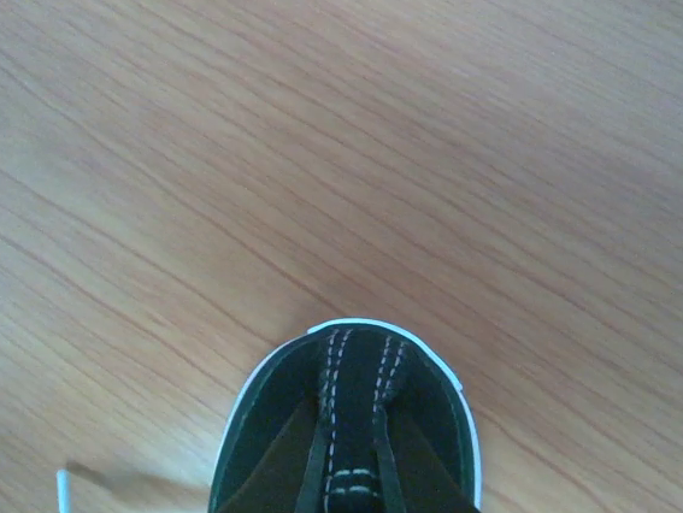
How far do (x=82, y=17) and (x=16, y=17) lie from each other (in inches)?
0.91

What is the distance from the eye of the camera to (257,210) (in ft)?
0.45

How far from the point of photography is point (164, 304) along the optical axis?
0.456 feet

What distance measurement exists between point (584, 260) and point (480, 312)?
1.22 inches

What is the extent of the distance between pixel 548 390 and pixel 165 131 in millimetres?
132

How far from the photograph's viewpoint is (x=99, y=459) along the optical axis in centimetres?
13.9

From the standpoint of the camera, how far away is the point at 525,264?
5.01 inches

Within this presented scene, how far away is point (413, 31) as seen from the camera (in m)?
0.13

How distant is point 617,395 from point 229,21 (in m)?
0.15

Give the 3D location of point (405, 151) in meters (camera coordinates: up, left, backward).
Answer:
(0.030, -0.018, -0.133)

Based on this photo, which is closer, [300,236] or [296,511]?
[296,511]

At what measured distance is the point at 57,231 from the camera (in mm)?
145

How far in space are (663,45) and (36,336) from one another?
19.9cm

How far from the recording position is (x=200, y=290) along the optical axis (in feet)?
0.45

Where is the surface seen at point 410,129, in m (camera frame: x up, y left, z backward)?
(0.036, -0.019, -0.133)

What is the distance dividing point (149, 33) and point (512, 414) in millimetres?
154

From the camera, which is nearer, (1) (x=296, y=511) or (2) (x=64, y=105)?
(1) (x=296, y=511)

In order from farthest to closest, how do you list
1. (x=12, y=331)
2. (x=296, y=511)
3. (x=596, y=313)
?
(x=12, y=331) > (x=596, y=313) > (x=296, y=511)

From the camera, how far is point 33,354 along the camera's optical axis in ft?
0.47

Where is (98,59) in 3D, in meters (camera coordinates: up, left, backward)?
(0.062, 0.076, -0.146)

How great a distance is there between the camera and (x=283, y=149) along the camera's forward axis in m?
0.14

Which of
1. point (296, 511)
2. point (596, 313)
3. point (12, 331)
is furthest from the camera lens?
point (12, 331)

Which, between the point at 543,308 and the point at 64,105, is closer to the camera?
the point at 543,308
